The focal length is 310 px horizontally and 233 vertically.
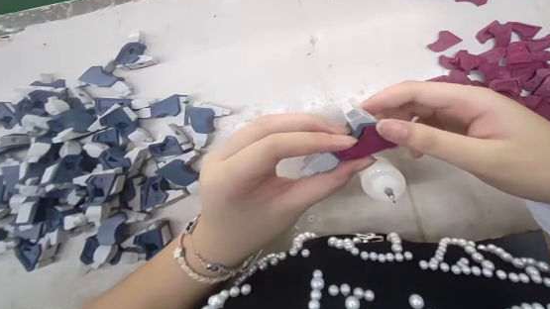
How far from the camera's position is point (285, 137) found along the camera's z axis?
0.567 feet

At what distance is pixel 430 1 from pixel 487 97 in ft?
0.69

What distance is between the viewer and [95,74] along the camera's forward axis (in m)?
0.35

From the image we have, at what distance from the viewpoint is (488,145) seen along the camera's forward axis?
0.500 feet

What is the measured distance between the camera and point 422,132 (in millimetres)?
165

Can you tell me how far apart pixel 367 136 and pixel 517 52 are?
23.5cm

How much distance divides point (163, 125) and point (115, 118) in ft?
0.16

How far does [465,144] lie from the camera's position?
0.16 metres

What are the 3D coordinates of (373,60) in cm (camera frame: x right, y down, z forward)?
(10.3, -12.4, 29.9)

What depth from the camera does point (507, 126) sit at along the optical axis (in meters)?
0.15

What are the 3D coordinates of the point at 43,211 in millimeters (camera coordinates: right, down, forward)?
(-217, 62, 371)

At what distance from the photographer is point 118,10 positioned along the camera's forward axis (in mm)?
353

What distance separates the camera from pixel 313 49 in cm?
31.1

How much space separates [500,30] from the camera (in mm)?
258

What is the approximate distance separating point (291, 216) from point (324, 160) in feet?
0.16

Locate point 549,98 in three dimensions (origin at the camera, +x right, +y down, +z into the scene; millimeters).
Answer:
(261, -61, 261)
